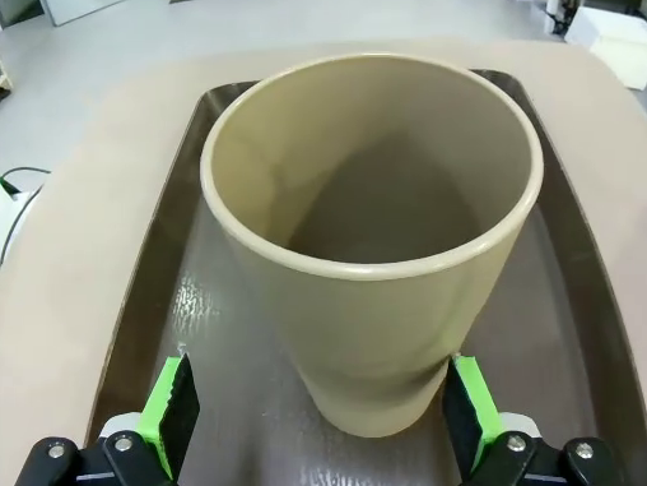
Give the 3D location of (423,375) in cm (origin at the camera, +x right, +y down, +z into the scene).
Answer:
(3.1, 4.1, 13.7)

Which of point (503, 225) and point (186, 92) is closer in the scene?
point (503, 225)

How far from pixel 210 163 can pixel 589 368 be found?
232 millimetres

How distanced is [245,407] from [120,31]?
332.6 cm

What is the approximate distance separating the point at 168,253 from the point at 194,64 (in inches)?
11.78

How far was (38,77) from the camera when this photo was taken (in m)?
2.566

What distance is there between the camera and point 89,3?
3.219 m

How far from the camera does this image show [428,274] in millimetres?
86

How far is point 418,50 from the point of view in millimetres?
466

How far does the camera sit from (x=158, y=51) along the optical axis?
2463 mm

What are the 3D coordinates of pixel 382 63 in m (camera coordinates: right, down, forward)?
(0.018, -0.054, 0.132)

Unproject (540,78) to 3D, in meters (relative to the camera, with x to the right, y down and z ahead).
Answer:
(0.224, -0.168, 0.418)

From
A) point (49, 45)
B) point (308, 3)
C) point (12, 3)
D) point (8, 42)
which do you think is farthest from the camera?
point (12, 3)

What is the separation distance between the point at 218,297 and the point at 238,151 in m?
0.177

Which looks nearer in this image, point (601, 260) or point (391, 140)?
point (391, 140)

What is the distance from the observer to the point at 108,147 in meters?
0.412

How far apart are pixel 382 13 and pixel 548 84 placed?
237.8cm

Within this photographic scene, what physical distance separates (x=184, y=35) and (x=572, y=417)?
2900 mm

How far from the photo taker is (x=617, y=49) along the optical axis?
1.711 metres

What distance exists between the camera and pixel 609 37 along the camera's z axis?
167.4 centimetres

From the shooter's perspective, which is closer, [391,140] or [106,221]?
[391,140]

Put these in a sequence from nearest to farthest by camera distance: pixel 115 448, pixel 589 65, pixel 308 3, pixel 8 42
pixel 115 448
pixel 589 65
pixel 308 3
pixel 8 42

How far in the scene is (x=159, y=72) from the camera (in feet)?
1.640
